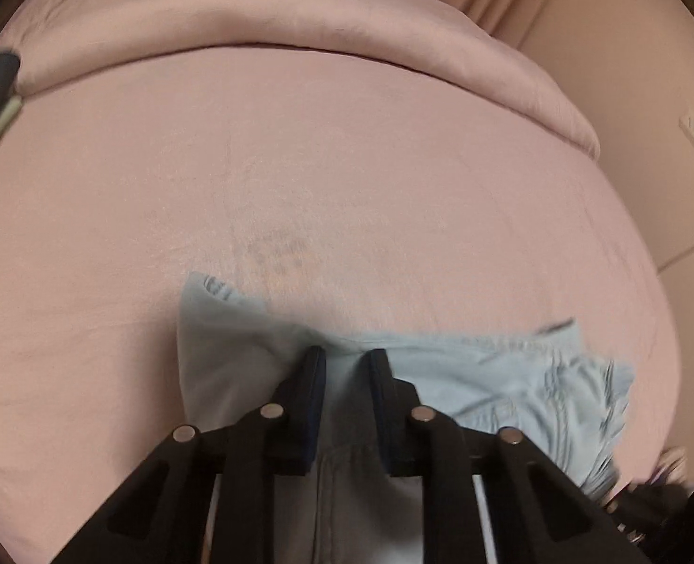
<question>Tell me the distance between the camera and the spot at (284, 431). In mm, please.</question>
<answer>70</answer>
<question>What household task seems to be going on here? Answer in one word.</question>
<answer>Folding</answer>
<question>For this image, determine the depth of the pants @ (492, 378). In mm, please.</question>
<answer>136</answer>
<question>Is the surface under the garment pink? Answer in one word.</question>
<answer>Yes</answer>
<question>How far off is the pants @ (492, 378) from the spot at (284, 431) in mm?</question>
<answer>116</answer>
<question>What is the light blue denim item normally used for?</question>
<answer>It is normally worn as clothing.</answer>
